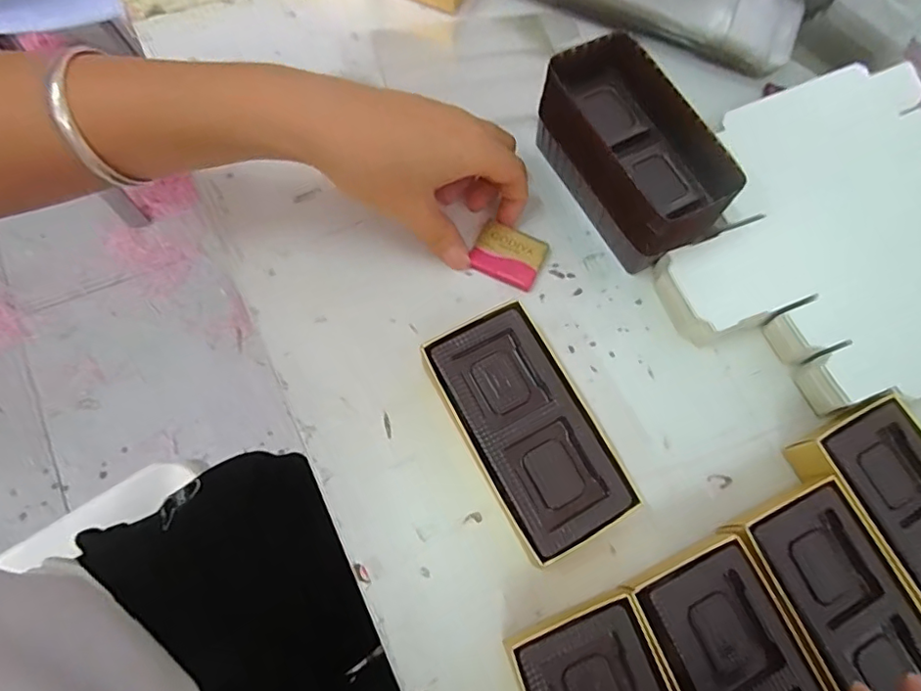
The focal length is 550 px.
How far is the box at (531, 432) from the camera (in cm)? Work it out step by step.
Opposite edges: (467, 323), (592, 538)
Actual span ≈ 12.0 cm
Span in pixels = √((592 − 467)² + (538 − 323)²) = 249 px
Distance = focal length × actual span ÷ span in pixels = 550 × 12.0 ÷ 249 = 26.5 cm
